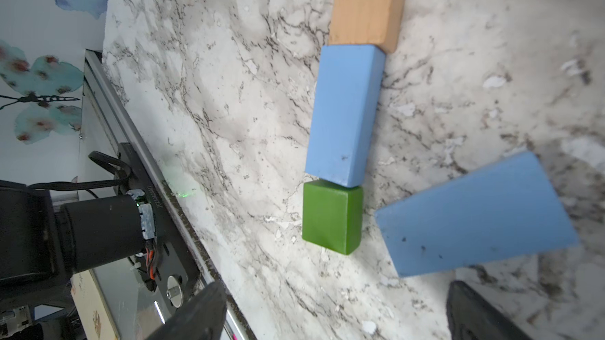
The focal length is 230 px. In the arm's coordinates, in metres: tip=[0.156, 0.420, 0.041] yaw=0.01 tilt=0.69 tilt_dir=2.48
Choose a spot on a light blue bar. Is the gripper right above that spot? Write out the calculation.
Light blue bar: pixel (346, 115)
Where the gripper would land: (366, 263)
Gap right in the image ≈ -0.003 m
Gap up in the image ≈ 0.072 m
Image right, in the arm's axes = (cos(yaw), sin(yaw)) = (cos(0.01), sin(0.01)) = (1.000, 0.010)
Image up, in the arm's axes = (-sin(yaw), cos(yaw)) = (-0.010, 1.000)
Move = gap right × image right + gap up × image up = -0.003 × (1.000, 0.010) + 0.072 × (-0.010, 1.000) = (-0.004, 0.072) m
Goal = tip + move = (0.156, 0.420) + (-0.004, 0.072) = (0.152, 0.492) m
Distance to move = √((-0.004)² + 0.072²) = 0.072 m
Lined up (within 0.02 m)? 0.072 ≥ 0.02, so no
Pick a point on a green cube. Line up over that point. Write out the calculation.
Green cube: pixel (332, 215)
Where the gripper would land: (366, 263)
Gap right in the image ≈ -0.011 m
Gap up in the image ≈ 0.026 m
Image right, in the arm's axes = (cos(yaw), sin(yaw)) = (cos(0.01), sin(0.01)) = (1.000, 0.010)
Image up, in the arm's axes = (-sin(yaw), cos(yaw)) = (-0.010, 1.000)
Move = gap right × image right + gap up × image up = -0.011 × (1.000, 0.010) + 0.026 × (-0.010, 1.000) = (-0.011, 0.026) m
Goal = tip + move = (0.156, 0.420) + (-0.011, 0.026) = (0.145, 0.446) m
Distance to move = √((-0.011)² + 0.026²) = 0.028 m
Already lined up (within 0.02 m)? 0.028 ≥ 0.02, so no
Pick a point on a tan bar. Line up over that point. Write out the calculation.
Tan bar: pixel (369, 1)
Where the gripper would land: (366, 263)
Gap right in the image ≈ 0.009 m
Gap up in the image ≈ 0.116 m
Image right, in the arm's axes = (cos(yaw), sin(yaw)) = (cos(0.01), sin(0.01)) = (1.000, 0.010)
Image up, in the arm's axes = (-sin(yaw), cos(yaw)) = (-0.010, 1.000)
Move = gap right × image right + gap up × image up = 0.009 × (1.000, 0.010) + 0.116 × (-0.010, 1.000) = (0.008, 0.116) m
Goal = tip + move = (0.156, 0.420) + (0.008, 0.116) = (0.164, 0.536) m
Distance to move = √(0.008² + 0.116²) = 0.116 m
Already lined up (within 0.02 m)? 0.116 ≥ 0.02, so no
